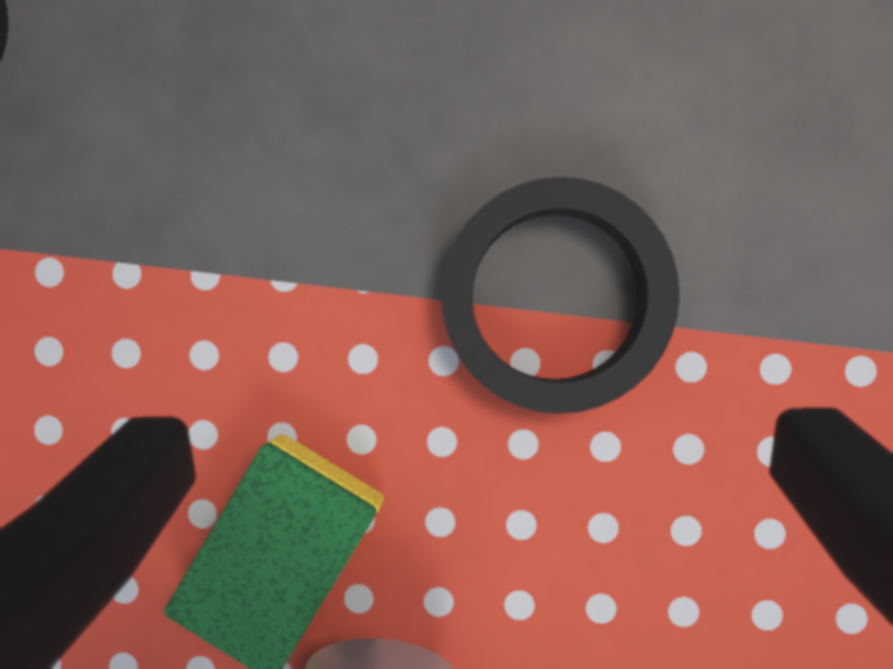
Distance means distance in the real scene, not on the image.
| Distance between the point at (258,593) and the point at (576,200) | 22.1 cm |
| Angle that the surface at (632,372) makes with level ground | 0° |
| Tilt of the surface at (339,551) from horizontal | 0° |
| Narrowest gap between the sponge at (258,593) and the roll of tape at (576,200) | 7.2 cm |
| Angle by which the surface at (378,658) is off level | 90° |
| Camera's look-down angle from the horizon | 87° |
